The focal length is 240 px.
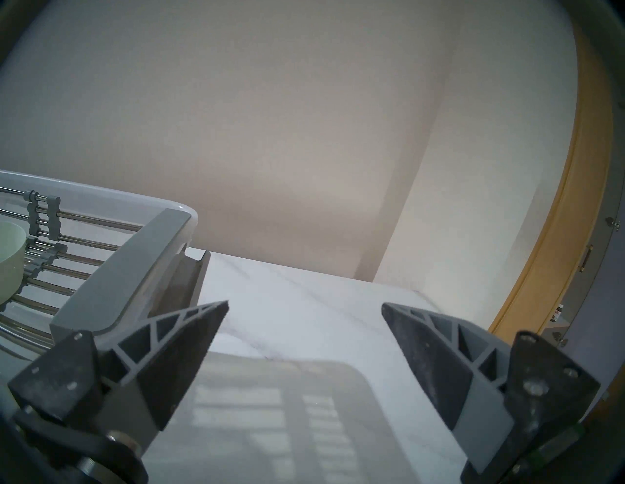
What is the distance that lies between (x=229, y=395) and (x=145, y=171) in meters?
0.857

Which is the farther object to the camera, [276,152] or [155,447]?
[276,152]

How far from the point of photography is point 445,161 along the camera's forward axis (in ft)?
2.875

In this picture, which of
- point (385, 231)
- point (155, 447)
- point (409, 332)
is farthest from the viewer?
point (385, 231)

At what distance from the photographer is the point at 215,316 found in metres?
0.099

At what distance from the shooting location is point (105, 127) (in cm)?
73.4

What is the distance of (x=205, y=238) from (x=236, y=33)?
2.527 feet

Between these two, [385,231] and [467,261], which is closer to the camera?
[467,261]

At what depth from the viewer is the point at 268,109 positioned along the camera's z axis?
832mm

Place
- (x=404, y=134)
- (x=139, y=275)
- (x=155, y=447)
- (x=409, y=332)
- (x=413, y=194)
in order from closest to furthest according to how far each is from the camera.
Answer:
1. (x=409, y=332)
2. (x=139, y=275)
3. (x=155, y=447)
4. (x=404, y=134)
5. (x=413, y=194)

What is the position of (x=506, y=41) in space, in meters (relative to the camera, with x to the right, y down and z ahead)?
(0.703, -0.706, 0.608)

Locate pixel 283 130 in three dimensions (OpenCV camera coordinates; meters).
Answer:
(-0.095, -0.407, 0.869)

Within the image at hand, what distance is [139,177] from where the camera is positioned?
32.63 inches

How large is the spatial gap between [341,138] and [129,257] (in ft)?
2.972

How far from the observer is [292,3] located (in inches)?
27.38

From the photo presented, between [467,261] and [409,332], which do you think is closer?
[409,332]

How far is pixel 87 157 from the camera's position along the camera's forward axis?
0.756m

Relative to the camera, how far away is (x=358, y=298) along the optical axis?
2.347ft

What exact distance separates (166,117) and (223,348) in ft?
2.658

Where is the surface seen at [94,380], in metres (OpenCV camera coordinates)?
(-0.049, 0.033, 0.043)

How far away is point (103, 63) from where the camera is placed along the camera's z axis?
25.27 inches

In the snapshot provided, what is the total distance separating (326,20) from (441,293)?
1061mm

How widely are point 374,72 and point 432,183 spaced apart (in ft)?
1.611
